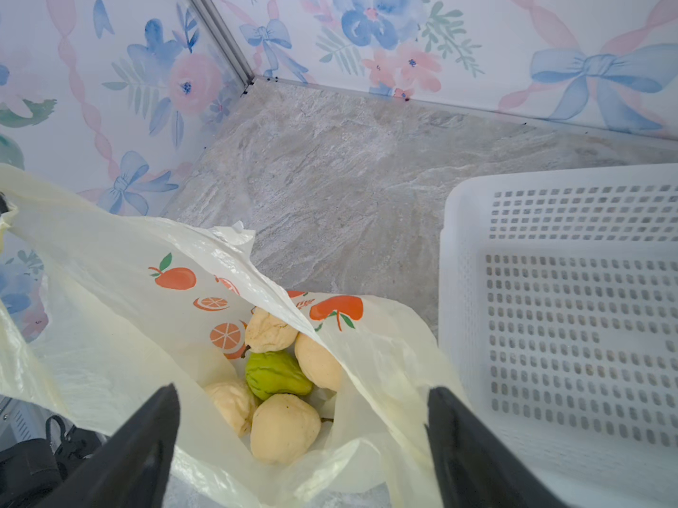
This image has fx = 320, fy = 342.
Operator: Which side of the fingers is the white perforated basket @ 613,332 on, and how far over?
Robot: Right: 323 millimetres
Operator: In the approach direction, what's the distance between the fingertips and the white perforated basket @ 613,332?
Robot: ~195 millimetres
